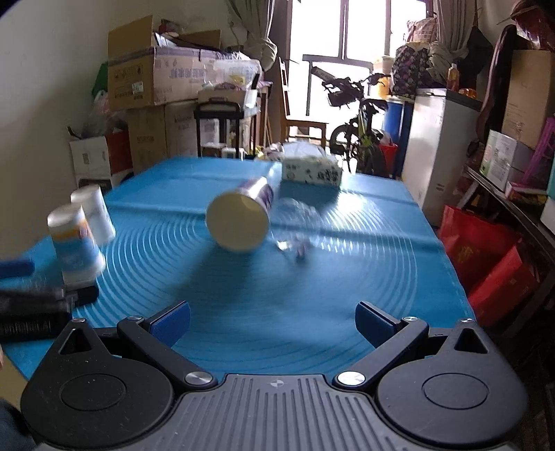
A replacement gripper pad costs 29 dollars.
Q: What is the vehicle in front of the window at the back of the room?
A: A bicycle
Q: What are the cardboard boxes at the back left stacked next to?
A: They are stacked next to a dark chair at the far end of the table.
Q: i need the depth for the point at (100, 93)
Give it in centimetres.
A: 88.0
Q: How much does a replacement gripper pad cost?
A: A replacement gripper pad costs 29 dollars.
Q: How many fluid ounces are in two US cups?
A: 16 fluid ounces
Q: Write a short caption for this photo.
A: A robot gripper reaches over a blue-topped table in a cluttered, sunlit room.
